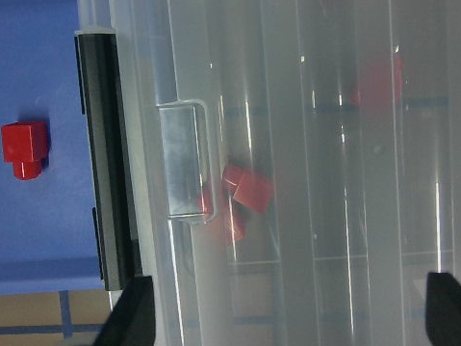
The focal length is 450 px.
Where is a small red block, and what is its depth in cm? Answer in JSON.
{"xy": [23, 146], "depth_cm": 44.5}
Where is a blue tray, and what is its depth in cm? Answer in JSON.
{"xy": [1, 35], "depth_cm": 46.0}
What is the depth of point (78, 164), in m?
0.476
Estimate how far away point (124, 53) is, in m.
0.295
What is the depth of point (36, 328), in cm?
50.2
